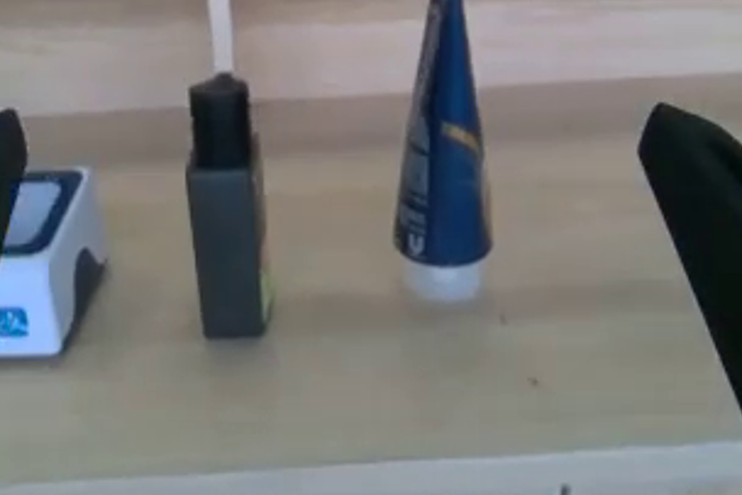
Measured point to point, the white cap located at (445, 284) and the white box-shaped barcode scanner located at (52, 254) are 21 cm apart.
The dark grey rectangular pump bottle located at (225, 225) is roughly 4 cm across.
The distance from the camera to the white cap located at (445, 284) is 44 cm.
